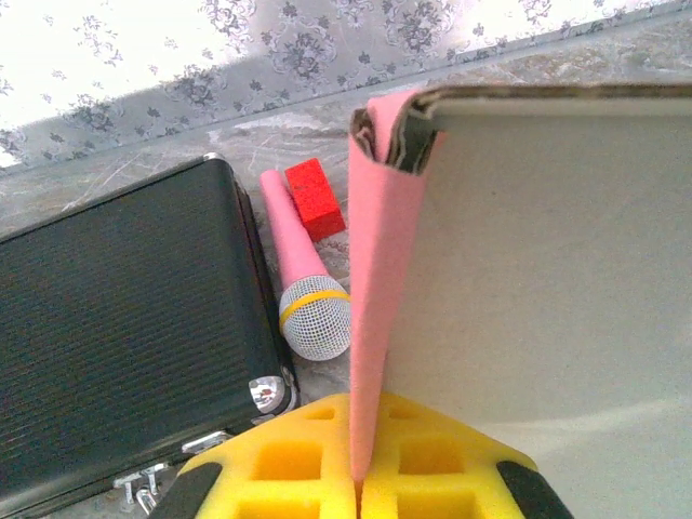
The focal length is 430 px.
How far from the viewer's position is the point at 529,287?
0.105m

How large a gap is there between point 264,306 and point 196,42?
28.0 cm

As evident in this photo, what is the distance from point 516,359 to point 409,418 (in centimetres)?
5.6

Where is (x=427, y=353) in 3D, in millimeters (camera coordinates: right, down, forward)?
(20, 25, 113)

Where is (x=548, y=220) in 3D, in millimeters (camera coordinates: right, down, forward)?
(44, -9, 94)

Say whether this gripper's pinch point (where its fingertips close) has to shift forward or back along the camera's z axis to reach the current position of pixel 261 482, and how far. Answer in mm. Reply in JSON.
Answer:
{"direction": "back", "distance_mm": 34}

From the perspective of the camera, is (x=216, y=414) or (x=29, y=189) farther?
(x=29, y=189)

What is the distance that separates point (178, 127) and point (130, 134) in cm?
5.7

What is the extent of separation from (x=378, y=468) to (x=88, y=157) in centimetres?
51.5

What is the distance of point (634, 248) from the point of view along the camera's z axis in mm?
102

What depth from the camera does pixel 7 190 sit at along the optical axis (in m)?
0.460

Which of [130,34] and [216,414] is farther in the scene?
[130,34]

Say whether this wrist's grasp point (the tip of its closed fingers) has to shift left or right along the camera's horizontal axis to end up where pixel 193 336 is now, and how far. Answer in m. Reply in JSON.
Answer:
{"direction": "left", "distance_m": 0.095}

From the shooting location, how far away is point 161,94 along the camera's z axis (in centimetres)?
43.6

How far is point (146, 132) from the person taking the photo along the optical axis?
0.471 metres

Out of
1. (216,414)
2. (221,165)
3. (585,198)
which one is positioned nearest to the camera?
(585,198)

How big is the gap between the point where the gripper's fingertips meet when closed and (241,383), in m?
0.155

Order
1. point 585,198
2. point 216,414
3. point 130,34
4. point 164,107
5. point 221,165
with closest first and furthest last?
point 585,198 < point 216,414 < point 221,165 < point 130,34 < point 164,107

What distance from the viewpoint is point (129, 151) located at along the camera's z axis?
0.453 metres

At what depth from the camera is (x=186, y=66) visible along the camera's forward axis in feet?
1.357

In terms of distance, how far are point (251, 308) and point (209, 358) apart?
3.7cm

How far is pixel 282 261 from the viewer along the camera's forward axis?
30.5 centimetres

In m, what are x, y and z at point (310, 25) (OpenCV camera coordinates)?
(-0.038, -0.219, 0.394)

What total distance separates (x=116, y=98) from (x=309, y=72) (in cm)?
20.1

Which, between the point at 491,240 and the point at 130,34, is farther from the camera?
the point at 130,34

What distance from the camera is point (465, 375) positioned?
0.120 metres

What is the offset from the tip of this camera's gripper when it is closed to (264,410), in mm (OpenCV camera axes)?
(-49, 47, 139)
